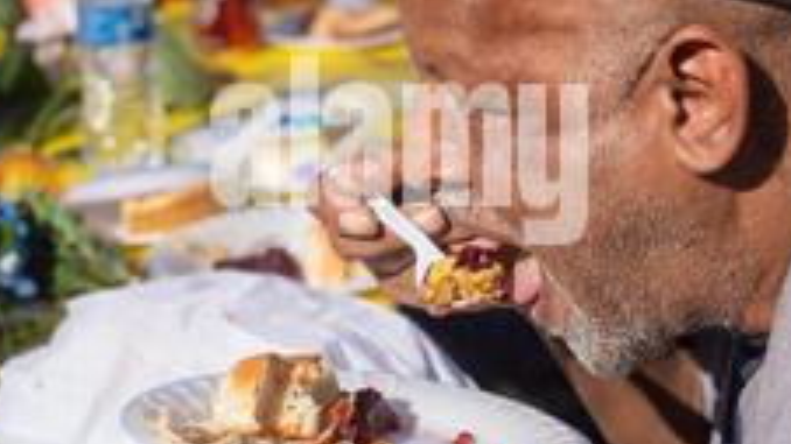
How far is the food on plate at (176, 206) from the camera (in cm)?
327.9
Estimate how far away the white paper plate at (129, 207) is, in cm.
328.7
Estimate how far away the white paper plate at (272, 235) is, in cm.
316.2
